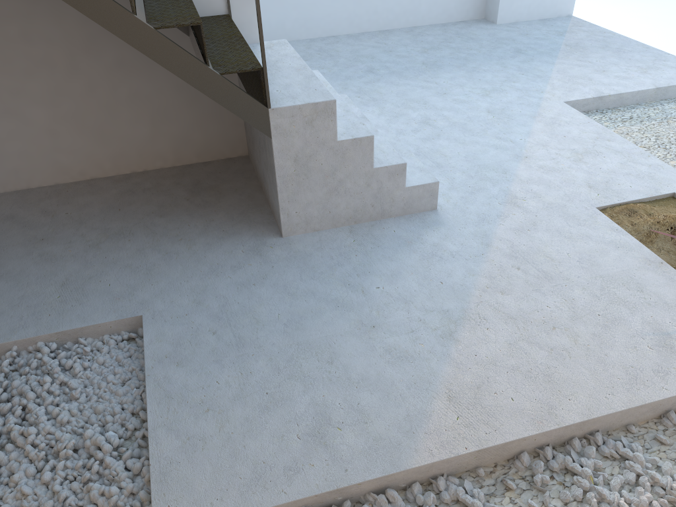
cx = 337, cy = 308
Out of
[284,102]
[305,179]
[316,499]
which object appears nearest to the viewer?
[316,499]

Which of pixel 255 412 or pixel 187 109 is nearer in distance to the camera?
pixel 255 412

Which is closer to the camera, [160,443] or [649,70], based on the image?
[160,443]

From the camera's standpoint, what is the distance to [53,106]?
11.7ft

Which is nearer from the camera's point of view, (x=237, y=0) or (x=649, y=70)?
(x=237, y=0)

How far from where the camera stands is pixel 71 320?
9.08 feet

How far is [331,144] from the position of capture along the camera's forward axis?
301cm

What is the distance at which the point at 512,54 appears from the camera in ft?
18.7

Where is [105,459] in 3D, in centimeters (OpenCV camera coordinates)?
(-87, 57, 219)

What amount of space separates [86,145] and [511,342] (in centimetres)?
294

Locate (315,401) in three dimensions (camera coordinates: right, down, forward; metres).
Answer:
(-0.09, 0.37, 2.33)

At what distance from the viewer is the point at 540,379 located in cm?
238

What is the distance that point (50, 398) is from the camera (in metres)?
2.44

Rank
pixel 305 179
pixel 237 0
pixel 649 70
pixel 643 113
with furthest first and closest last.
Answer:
pixel 649 70, pixel 643 113, pixel 237 0, pixel 305 179

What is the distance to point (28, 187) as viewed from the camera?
3.83 m

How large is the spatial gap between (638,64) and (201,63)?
14.7ft

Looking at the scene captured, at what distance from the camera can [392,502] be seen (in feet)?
6.75

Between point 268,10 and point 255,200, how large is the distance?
3488 mm

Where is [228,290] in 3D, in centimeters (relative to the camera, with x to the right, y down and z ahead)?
(-55, -9, 291)

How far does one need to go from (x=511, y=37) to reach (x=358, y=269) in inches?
175

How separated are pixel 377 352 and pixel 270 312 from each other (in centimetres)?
57

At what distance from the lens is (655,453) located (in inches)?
87.2

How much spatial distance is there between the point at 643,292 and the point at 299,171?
180 centimetres
